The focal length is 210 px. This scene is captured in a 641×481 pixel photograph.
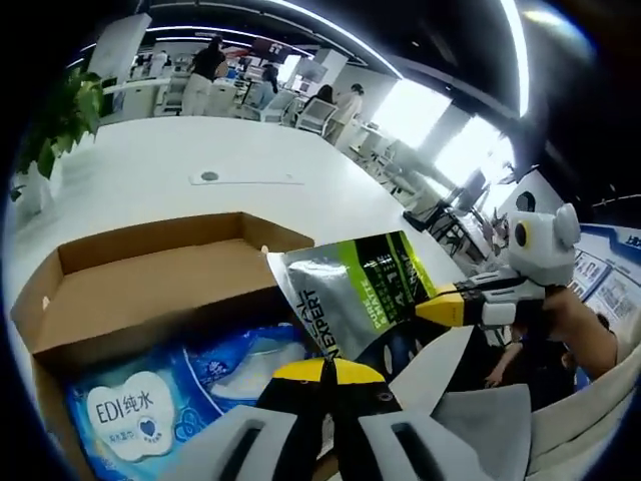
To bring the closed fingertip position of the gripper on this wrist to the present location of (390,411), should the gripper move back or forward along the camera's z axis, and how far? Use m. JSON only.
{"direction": "back", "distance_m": 0.068}

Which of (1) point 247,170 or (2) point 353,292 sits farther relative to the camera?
(1) point 247,170

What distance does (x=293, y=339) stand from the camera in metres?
0.19

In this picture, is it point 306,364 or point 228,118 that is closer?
point 306,364

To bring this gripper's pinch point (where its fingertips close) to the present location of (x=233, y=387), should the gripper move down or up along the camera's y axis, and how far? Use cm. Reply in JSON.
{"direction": "down", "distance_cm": 5.1}

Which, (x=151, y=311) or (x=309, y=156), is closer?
(x=151, y=311)

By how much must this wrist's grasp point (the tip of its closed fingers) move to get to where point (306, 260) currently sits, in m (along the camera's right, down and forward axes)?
(-0.013, -0.051, 0.017)

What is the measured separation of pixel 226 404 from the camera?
12.3 cm

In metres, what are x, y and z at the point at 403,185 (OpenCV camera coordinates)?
(0.951, -0.989, 2.524)

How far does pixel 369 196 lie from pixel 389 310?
23.36 inches

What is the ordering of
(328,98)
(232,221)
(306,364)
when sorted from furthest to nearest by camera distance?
(328,98) → (232,221) → (306,364)

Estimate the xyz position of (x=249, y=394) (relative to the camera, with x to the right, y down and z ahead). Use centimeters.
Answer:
(-6.4, 10.6, 13.6)

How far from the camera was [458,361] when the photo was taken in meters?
0.35

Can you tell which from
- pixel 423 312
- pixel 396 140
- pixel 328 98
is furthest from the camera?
pixel 396 140

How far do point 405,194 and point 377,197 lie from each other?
2.19 meters

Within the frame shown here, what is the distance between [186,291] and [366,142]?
4590 mm

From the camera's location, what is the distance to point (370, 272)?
0.17 m

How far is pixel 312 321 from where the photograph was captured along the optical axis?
0.412 feet

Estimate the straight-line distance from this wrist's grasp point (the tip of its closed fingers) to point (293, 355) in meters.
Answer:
0.07

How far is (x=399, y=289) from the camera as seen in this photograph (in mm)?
179

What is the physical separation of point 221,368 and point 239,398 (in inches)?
1.18

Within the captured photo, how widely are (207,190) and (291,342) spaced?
0.34 meters

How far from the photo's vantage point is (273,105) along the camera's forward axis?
1.97 metres

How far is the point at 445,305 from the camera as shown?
16.4cm

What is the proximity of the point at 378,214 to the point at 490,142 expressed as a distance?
424.2cm

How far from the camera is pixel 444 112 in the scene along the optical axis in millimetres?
3134

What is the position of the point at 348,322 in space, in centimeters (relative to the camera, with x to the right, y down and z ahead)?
(1.2, 4.1, 13.8)
